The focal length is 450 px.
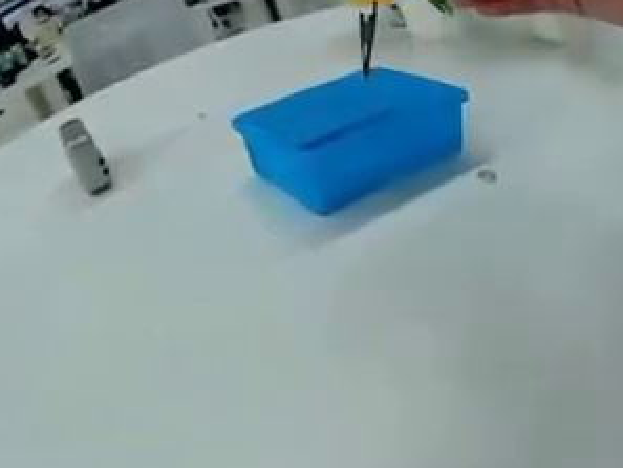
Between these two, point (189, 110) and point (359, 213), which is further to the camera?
point (189, 110)

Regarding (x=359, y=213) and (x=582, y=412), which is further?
(x=359, y=213)

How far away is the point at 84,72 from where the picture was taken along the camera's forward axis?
137.6cm

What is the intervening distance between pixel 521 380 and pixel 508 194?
6.37 inches

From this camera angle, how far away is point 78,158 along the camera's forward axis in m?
0.415

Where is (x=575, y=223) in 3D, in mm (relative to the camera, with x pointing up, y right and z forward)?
(18, 188, 275)

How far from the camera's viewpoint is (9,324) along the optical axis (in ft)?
0.970

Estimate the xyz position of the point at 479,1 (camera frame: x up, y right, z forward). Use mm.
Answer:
(150, 111, 240)

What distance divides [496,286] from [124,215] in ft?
1.054

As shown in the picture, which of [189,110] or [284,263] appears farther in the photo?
[189,110]

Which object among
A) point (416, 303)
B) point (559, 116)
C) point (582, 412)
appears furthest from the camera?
point (559, 116)

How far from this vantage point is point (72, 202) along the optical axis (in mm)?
449

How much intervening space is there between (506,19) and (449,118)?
2.235 feet

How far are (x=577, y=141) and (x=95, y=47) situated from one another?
1.539 meters

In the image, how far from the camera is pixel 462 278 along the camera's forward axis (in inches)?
9.91

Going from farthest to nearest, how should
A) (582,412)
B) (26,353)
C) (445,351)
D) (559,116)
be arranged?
(559,116)
(26,353)
(445,351)
(582,412)

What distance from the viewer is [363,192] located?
32.9cm

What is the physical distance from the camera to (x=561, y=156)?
0.347 meters

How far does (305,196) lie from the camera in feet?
1.058

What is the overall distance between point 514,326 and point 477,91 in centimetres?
35.2

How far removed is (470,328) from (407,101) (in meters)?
0.258

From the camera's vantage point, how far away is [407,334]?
225 mm

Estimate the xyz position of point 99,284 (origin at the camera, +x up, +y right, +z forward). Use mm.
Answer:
(-35, -162, 312)
